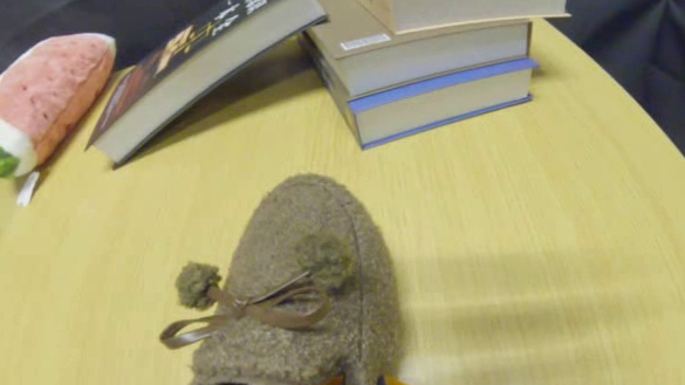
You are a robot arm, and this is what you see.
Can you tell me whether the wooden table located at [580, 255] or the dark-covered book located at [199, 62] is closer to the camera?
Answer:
The wooden table.
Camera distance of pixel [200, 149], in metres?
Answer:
0.335 metres.
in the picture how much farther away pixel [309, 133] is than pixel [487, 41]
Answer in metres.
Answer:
0.055 metres.
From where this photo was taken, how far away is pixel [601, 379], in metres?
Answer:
0.131 metres.
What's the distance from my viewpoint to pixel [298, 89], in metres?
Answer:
0.380 metres.
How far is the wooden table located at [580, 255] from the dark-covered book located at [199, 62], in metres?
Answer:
0.333 metres.
